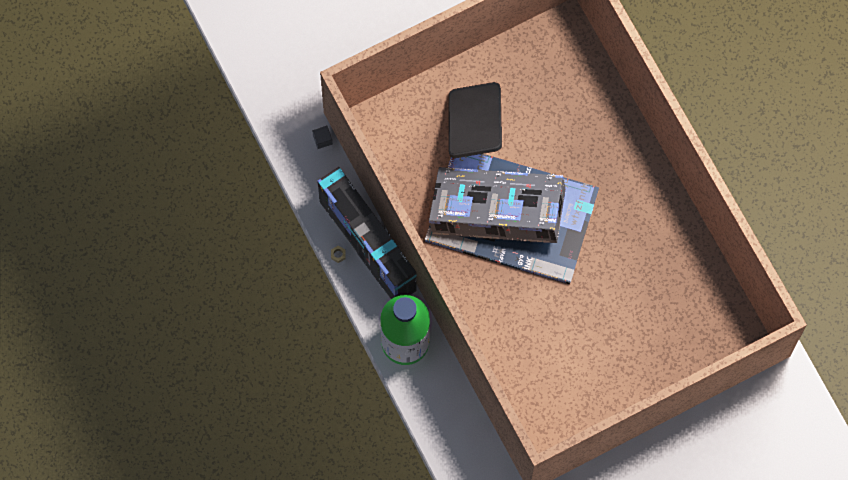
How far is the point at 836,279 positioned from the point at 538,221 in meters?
1.13

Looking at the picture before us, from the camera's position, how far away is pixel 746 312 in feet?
13.14

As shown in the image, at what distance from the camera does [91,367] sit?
16.080 feet

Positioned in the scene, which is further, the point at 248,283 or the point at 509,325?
the point at 248,283

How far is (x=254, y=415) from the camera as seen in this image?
16.009 ft

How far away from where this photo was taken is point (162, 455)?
15.946ft

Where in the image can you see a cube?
(322, 137)

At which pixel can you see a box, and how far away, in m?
(497, 205), 3.979 m

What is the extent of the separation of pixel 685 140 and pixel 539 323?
0.32 meters

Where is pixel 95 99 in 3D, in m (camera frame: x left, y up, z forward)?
(0.558, 0.239, 5.032)

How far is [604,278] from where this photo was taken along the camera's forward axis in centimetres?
401.7

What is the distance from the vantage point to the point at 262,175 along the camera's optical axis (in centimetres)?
499.5

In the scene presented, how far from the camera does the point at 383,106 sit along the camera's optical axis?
4084 millimetres

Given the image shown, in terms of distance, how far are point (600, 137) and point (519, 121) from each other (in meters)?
0.11

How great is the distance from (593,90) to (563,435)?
490 millimetres

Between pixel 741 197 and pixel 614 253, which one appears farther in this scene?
pixel 741 197

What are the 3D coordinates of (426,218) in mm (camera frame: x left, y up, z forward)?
(-3, 29, 4040)

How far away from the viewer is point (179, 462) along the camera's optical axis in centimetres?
485.7
